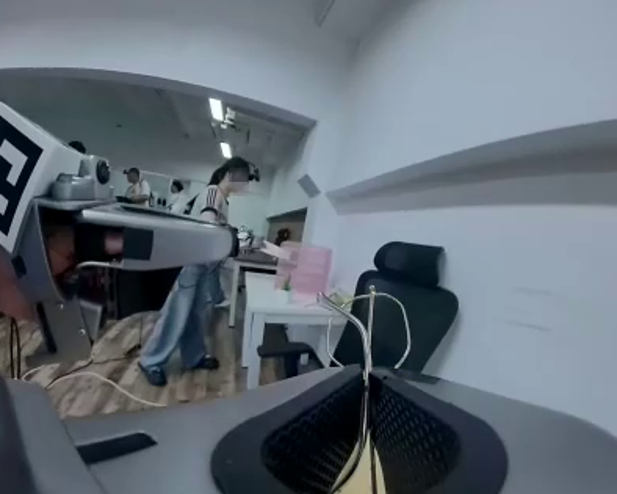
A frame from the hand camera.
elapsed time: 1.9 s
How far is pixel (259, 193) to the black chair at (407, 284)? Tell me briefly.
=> About 5.433 meters.
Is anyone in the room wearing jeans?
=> Yes, someone is.
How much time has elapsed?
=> 1.9 seconds
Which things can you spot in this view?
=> I can see an office chair, a white table, a pink container, some cables, a robot arm and a few people.
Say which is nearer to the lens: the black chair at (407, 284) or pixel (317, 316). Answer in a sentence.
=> It looks like the black chair at (407, 284) is nearer.
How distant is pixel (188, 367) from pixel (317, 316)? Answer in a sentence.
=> I'd say 1.123 meters.
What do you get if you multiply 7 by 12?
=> Multiplying 7 by 12 gives 84.
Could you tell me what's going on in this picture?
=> It shows a robotics workspace with pale walls, where a person wearing a headset stands near a white table while others are in the background.
